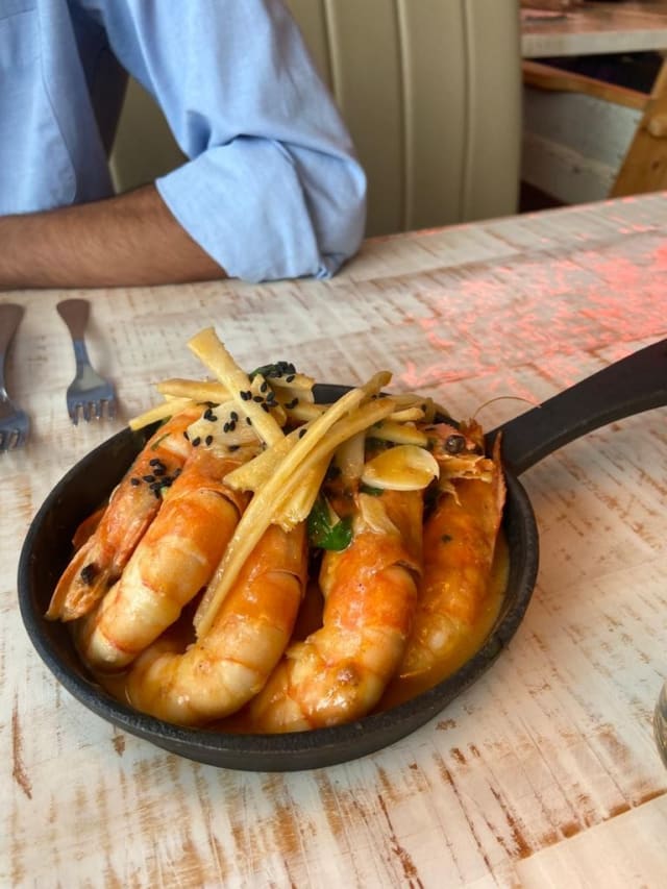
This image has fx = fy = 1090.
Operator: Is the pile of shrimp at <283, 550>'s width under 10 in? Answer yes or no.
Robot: Yes
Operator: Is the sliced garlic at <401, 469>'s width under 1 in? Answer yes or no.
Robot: Yes
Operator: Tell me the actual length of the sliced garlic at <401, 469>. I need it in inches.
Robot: 1.0 in
